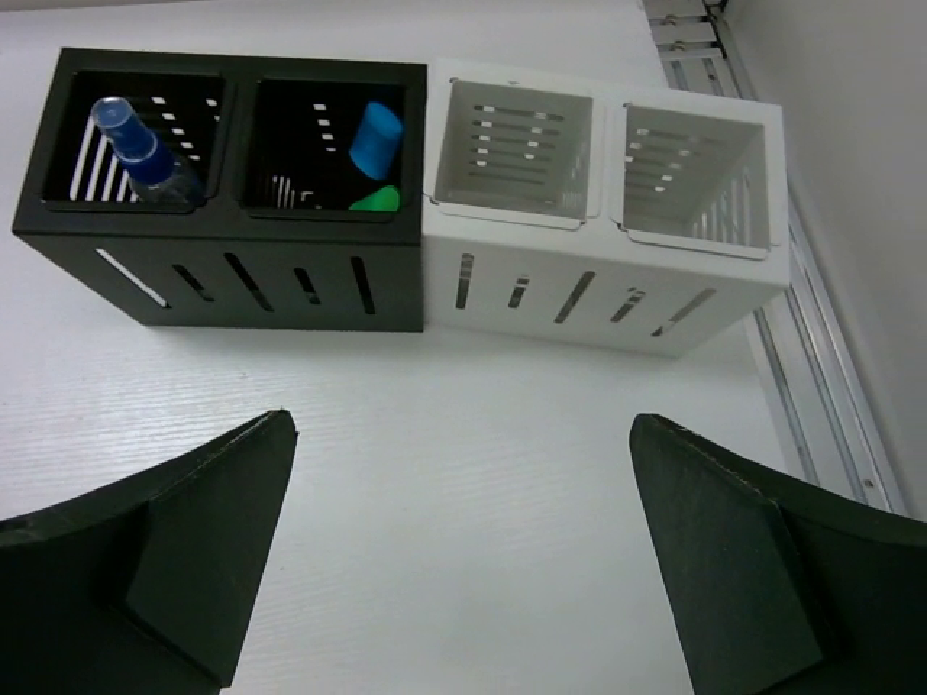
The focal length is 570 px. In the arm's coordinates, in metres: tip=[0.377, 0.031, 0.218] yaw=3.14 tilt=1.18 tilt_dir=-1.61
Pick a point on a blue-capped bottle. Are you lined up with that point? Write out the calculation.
Blue-capped bottle: at (162, 177)
Where the gripper would land if lowered straight down: (440, 491)
Error right in the image ≈ -0.142 m
Error up in the image ≈ 0.142 m
Image right, in the arm's axes = (cos(yaw), sin(yaw)) = (cos(3.14), sin(3.14)) = (-1.000, 0.002)
Image up, in the arm's axes = (-sin(yaw), cos(yaw)) = (-0.002, -1.000)
Move = error right * image right + error up * image up = -0.142 * (-1.000, 0.002) + 0.142 * (-0.002, -1.000) = (0.142, -0.142) m
Goal = tip + move = (0.377, 0.031) + (0.142, -0.142) = (0.519, -0.111) m
Length of the move = sqrt(0.142^2 + (-0.142)^2) = 0.201 m
Lined up (within 0.02 m)? 0.201 >= 0.02, so no
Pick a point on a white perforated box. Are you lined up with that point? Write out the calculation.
White perforated box: at (603, 213)
Where the gripper would land if lowered straight down: (440, 491)
Error right in the image ≈ 0.075 m
Error up in the image ≈ 0.121 m
Image right, in the arm's axes = (cos(yaw), sin(yaw)) = (cos(3.14), sin(3.14)) = (-1.000, 0.002)
Image up, in the arm's axes = (-sin(yaw), cos(yaw)) = (-0.002, -1.000)
Move = error right * image right + error up * image up = 0.075 * (-1.000, 0.002) + 0.121 * (-0.002, -1.000) = (-0.075, -0.121) m
Goal = tip + move = (0.377, 0.031) + (-0.075, -0.121) = (0.302, -0.090) m
Length of the move = sqrt((-0.075)^2 + (-0.121)^2) = 0.142 m
Lined up (within 0.02 m)? 0.142 >= 0.02, so no
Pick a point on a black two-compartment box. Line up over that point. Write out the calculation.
Black two-compartment box: at (275, 254)
Where the gripper would land if lowered straight down: (440, 491)
Error right in the image ≈ -0.083 m
Error up in the image ≈ 0.103 m
Image right, in the arm's axes = (cos(yaw), sin(yaw)) = (cos(3.14), sin(3.14)) = (-1.000, 0.002)
Image up, in the arm's axes = (-sin(yaw), cos(yaw)) = (-0.002, -1.000)
Move = error right * image right + error up * image up = -0.083 * (-1.000, 0.002) + 0.103 * (-0.002, -1.000) = (0.083, -0.103) m
Goal = tip + move = (0.377, 0.031) + (0.083, -0.103) = (0.460, -0.072) m
Length of the move = sqrt(0.083^2 + (-0.103)^2) = 0.132 m
Lined up to begin with (within 0.02 m)? 0.132 >= 0.02, so no
